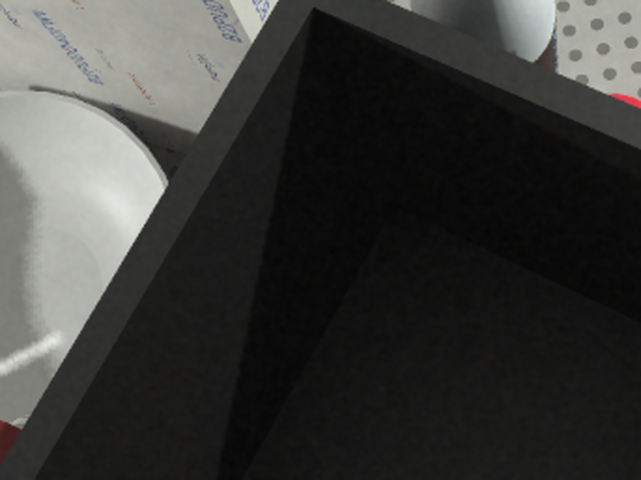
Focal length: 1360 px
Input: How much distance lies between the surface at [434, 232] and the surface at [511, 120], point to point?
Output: The surface at [434, 232] and the surface at [511, 120] are 198 mm apart.
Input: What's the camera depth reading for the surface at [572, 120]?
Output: The photo places the surface at [572, 120] at a depth of 458 mm.
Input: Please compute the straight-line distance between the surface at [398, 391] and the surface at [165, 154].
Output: Going straight from the surface at [398, 391] to the surface at [165, 154] covers 182 mm.
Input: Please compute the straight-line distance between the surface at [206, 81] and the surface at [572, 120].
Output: The Euclidean distance from the surface at [206, 81] to the surface at [572, 120] measures 198 mm.
